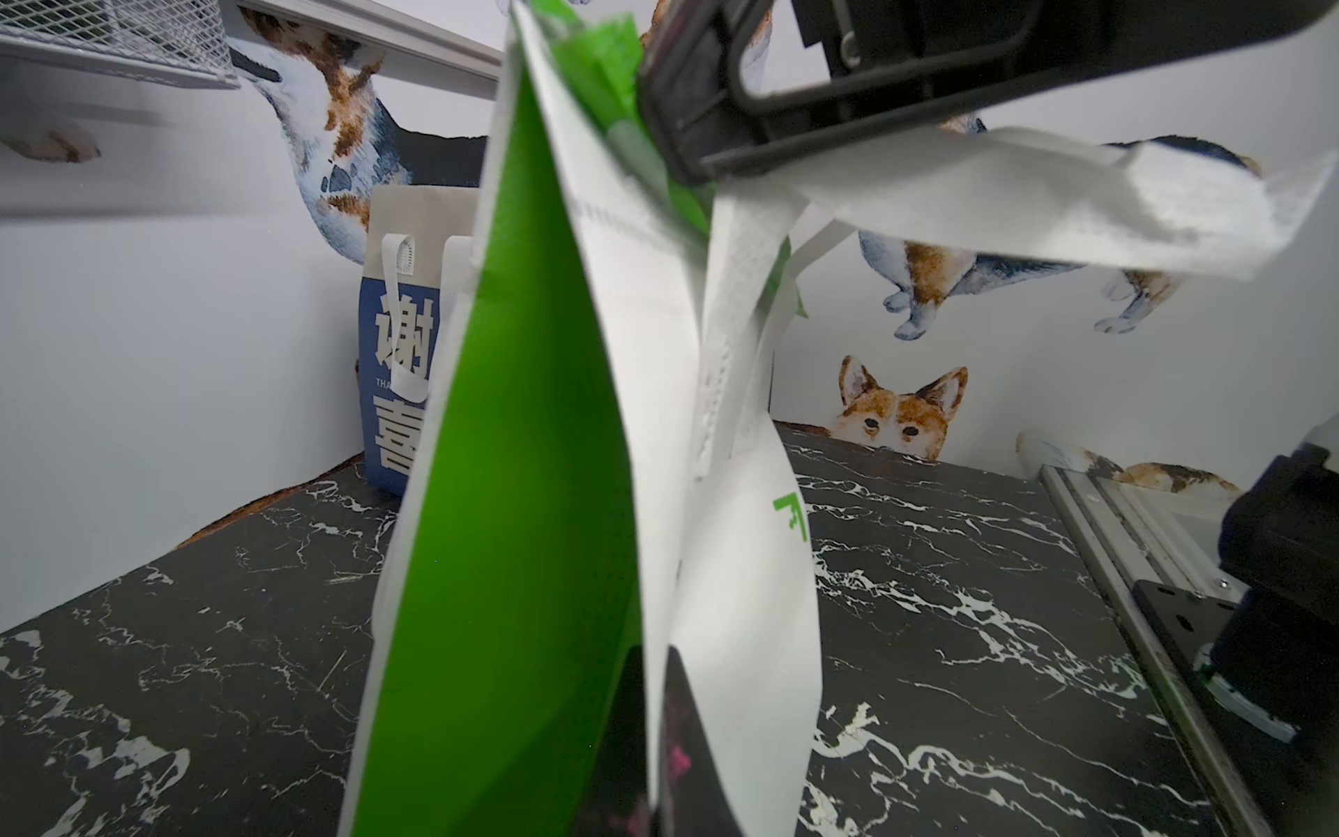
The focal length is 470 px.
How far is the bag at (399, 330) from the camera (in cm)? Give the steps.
Actual span ≈ 25.6 cm
Opposite edges: (371, 482), (426, 186)
Span in the image = √((426 − 371)² + (482 − 186)²) = 301 px
Depth = focal length × actual span ÷ span in the image = 470 × 25.6 ÷ 301 = 40.0 cm
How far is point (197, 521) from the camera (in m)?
0.415
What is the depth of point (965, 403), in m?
0.590
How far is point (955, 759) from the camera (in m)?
0.258
